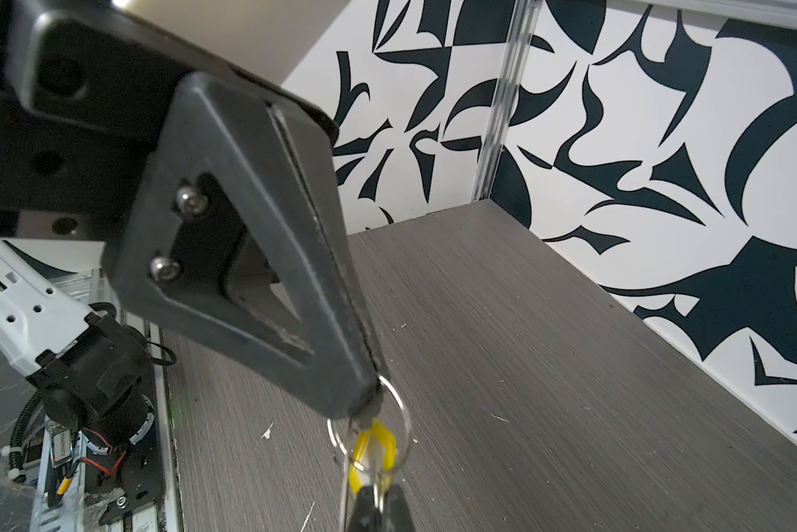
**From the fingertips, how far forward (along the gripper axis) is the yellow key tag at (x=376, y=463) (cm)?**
Roughly 0.8 cm ahead of the tips.

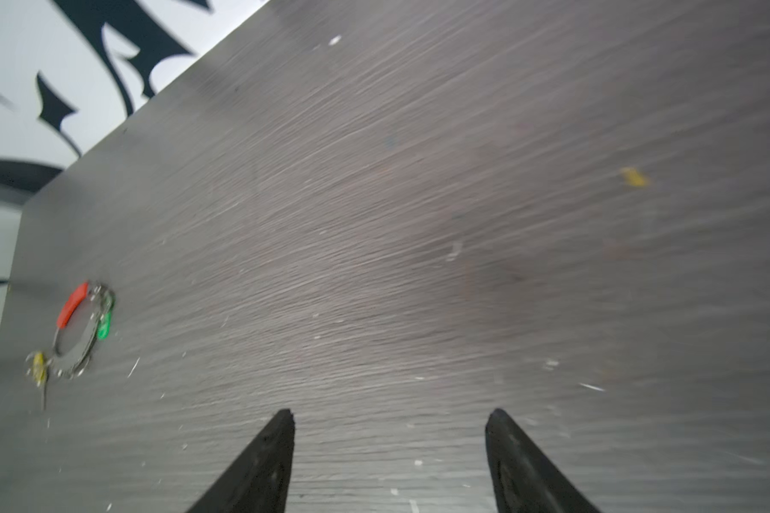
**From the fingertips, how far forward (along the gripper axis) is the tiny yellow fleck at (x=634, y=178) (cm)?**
Roughly 7.8 cm ahead of the tips.

